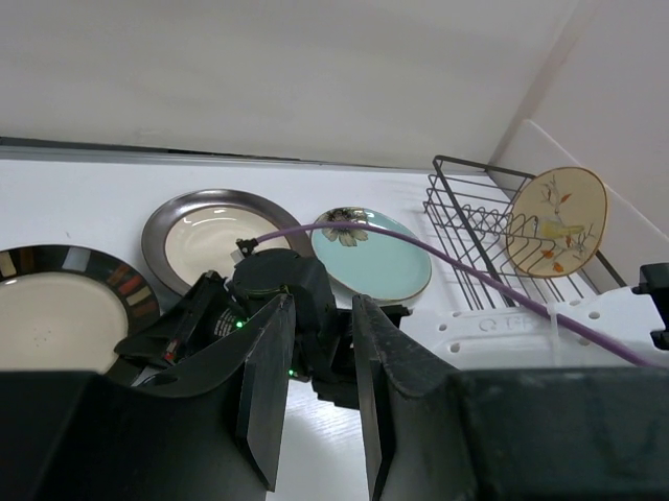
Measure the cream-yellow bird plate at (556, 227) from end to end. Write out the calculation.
True size ~ 18.6 cm
Edge pixels: (557, 168), (557, 276)
Size in the image = 276 - 168 = 108 px
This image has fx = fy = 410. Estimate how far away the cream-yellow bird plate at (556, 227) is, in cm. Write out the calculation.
Distance = focal length * true size / size in the image = 410 * 18.6 / 108 = 70.6 cm
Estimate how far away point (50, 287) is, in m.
0.441
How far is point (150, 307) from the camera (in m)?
0.447
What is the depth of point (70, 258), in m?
0.460
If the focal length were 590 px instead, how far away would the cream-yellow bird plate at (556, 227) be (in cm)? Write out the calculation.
Distance = focal length * true size / size in the image = 590 * 18.6 / 108 = 101.6 cm
